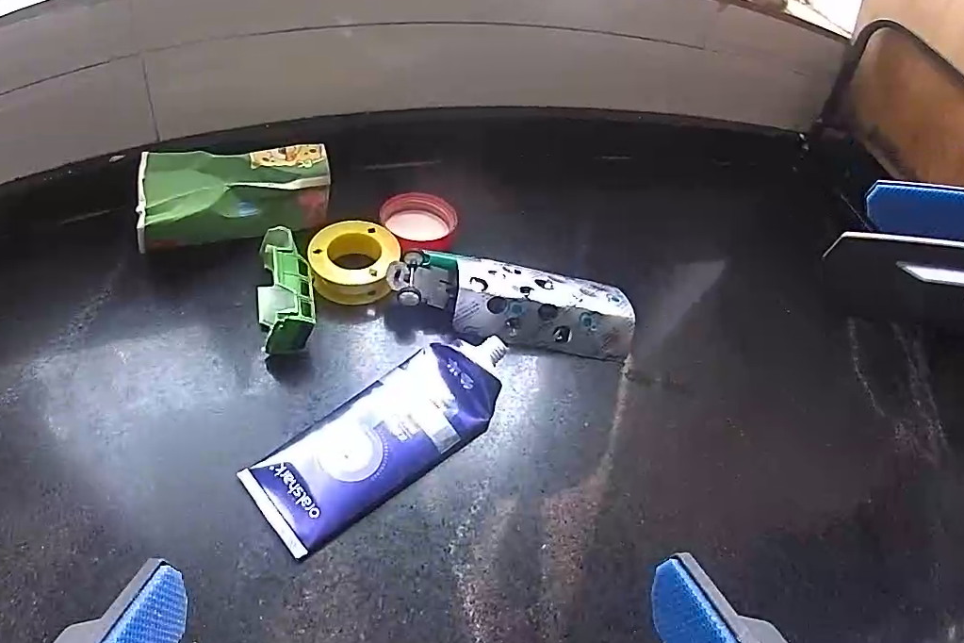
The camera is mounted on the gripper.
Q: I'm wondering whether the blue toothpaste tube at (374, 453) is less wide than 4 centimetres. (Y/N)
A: N
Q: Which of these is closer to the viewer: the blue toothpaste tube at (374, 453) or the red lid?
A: The blue toothpaste tube, I think.
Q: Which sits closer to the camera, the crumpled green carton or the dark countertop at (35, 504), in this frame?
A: It looks like the dark countertop is nearer.
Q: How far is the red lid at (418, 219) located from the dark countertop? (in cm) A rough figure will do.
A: I'd say 29 centimetres.
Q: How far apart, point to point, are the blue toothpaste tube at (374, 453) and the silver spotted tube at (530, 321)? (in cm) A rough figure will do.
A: They're about 12 centimetres apart.
